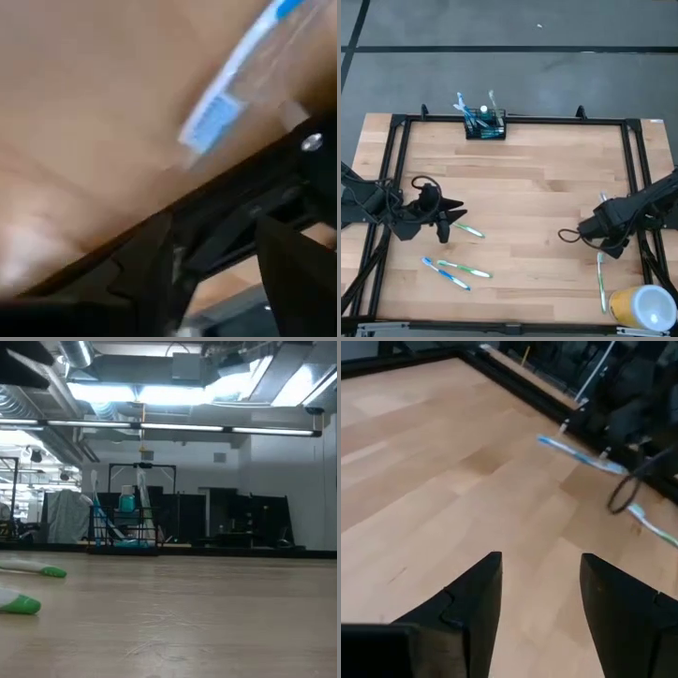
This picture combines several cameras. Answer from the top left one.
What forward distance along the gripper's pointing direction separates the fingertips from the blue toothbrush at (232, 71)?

0.051 metres

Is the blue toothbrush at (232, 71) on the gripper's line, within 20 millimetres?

nope

